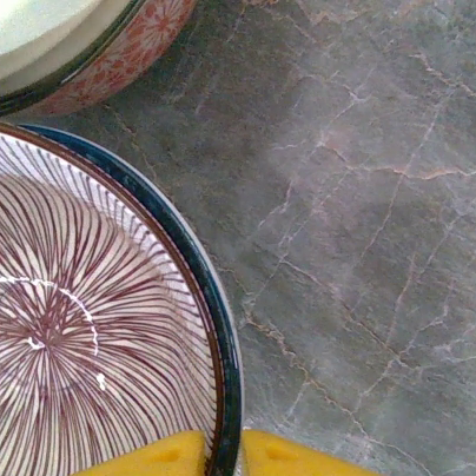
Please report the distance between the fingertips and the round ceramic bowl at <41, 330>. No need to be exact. I estimate 0.07 meters.
